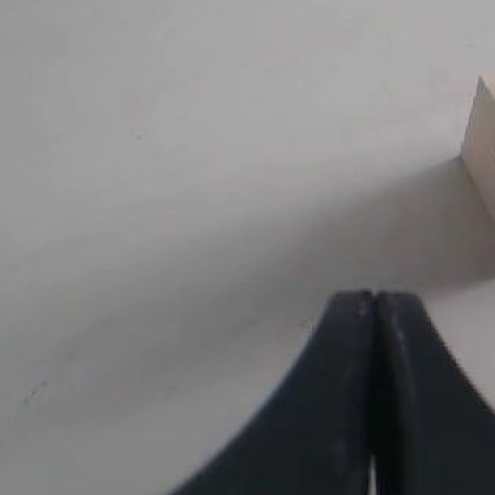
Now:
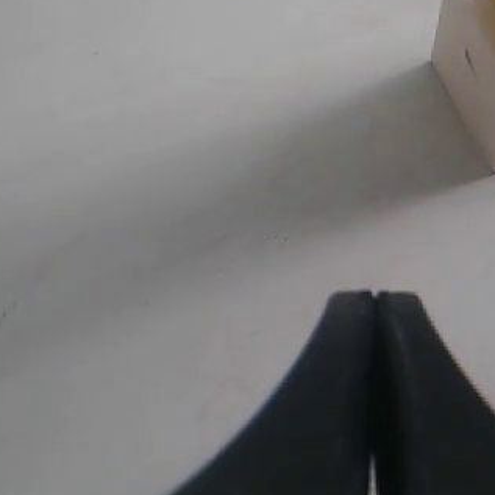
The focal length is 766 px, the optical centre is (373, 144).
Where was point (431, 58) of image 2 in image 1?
[460, 153]
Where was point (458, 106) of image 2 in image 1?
[485, 202]
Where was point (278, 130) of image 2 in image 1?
[309, 218]
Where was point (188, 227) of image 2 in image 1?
[216, 312]
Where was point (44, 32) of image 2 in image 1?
[89, 114]
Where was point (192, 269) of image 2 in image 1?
[219, 355]
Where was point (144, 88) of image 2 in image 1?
[181, 172]
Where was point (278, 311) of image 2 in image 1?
hidden
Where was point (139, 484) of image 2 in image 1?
out of view
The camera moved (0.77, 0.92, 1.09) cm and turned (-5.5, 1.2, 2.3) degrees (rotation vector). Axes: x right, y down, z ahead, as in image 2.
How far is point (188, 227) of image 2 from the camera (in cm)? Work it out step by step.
Match in image 1: (216, 312)
Lens distortion: small
Without the rotation = (216, 312) rotated by (5.5, -1.2, -2.3) degrees = (207, 243)
Parallax in x = 207 - 188 = 19 px
Pixels from centre = 207 - 373 = -166 px
Depth = (focal length * move right - pixels from centre * move ahead) / parallax = (766 * 0.77 - (-166) * 1.09) / 19 = (589.82 - (-180.94)) / 19 = 770.76 / 19 = 40.6 cm
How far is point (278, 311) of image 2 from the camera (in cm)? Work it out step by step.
Match in image 1: hidden, so can't triangulate
Estimated depth: about 37.8 cm
